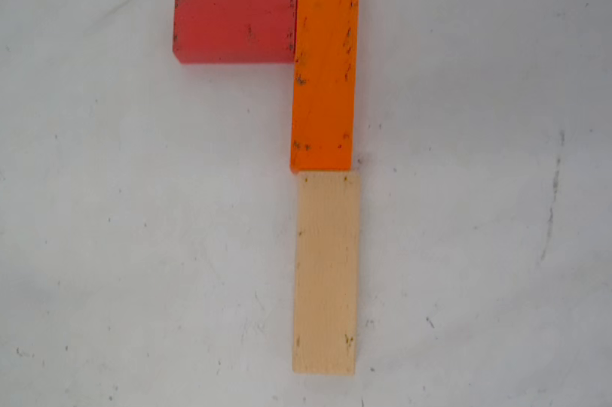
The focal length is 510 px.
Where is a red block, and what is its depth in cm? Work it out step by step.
Location: (234, 28)
Edges: (173, 25), (296, 25)
Size in the image = 296 - 173 = 123 px
True size ~ 6.0 cm
Depth = focal length * true size / size in the image = 510 * 6.0 / 123 = 24.9 cm
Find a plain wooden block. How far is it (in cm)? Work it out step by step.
Location: (327, 273)
Edges: (294, 271), (358, 273)
Size in the image = sqrt((358 - 294)**2 + (273 - 271)**2) = 64 px
True size ~ 3.0 cm
Depth = focal length * true size / size in the image = 510 * 3.0 / 64 = 23.9 cm
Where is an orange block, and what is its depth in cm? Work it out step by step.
Location: (327, 65)
Edges: (294, 69), (355, 71)
Size in the image = sqrt((355 - 294)**2 + (71 - 69)**2) = 61 px
True size ~ 2.9 cm
Depth = focal length * true size / size in the image = 510 * 2.9 / 61 = 24.2 cm
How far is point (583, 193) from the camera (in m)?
0.238
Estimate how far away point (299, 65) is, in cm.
24.2
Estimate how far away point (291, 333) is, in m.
0.253
